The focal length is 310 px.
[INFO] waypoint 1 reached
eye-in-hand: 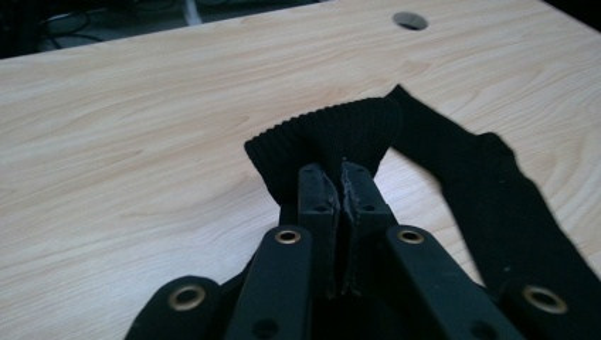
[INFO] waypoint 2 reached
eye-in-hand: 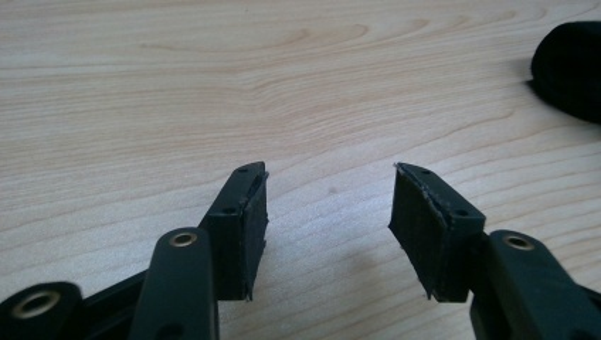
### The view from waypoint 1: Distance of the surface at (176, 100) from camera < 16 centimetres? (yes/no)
no

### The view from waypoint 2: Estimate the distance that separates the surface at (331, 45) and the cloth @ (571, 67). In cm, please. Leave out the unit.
13.5

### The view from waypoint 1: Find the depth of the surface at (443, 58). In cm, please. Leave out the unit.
37.9

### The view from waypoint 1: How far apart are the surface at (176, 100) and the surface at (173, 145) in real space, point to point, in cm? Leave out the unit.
5.9

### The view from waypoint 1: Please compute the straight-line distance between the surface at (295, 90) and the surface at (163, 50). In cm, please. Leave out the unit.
16.1

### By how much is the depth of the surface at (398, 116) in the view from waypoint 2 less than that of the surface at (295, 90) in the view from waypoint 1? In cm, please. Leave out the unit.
16.3

